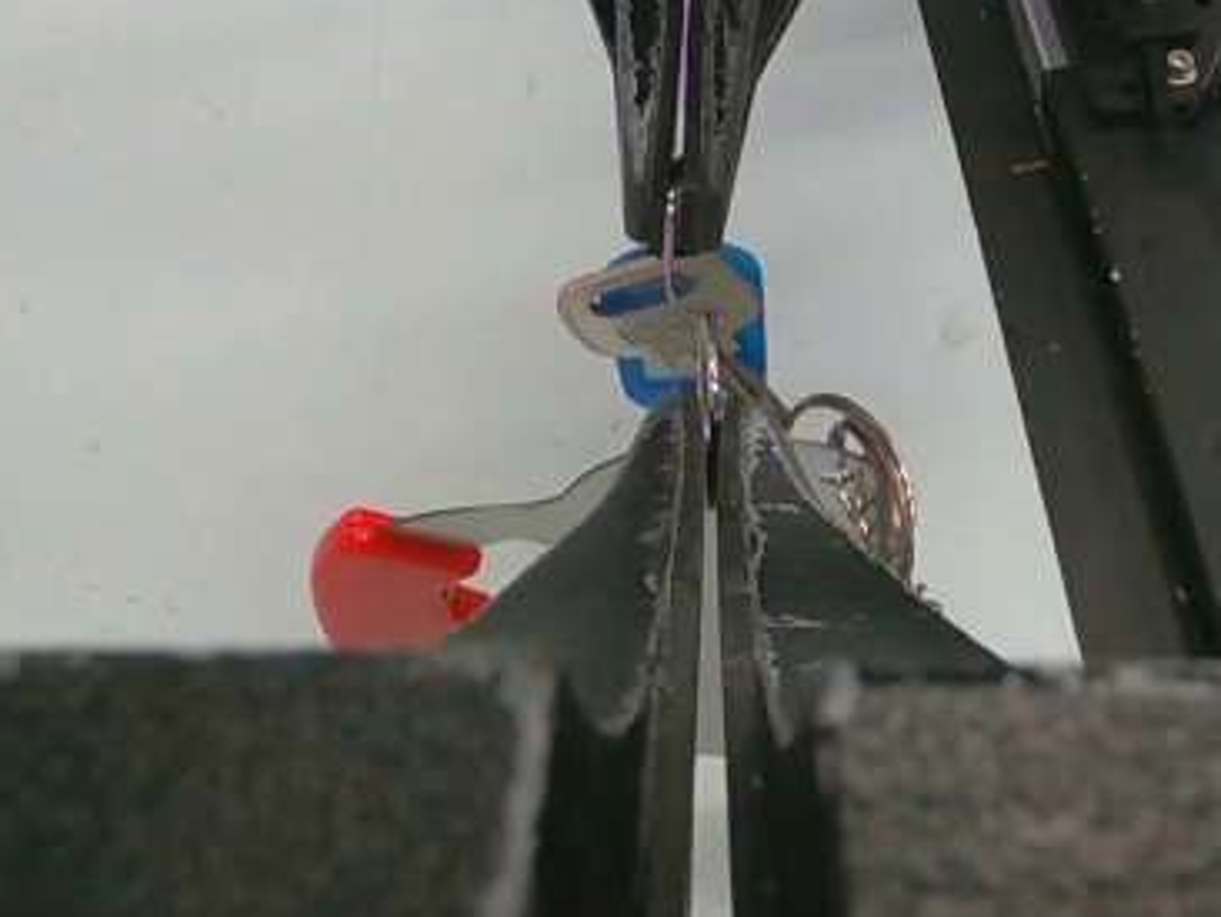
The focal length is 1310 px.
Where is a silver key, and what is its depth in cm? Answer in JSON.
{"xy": [622, 311], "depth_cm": 16.5}
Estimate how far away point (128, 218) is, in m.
0.527
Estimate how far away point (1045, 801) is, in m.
0.032
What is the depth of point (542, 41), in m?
0.558
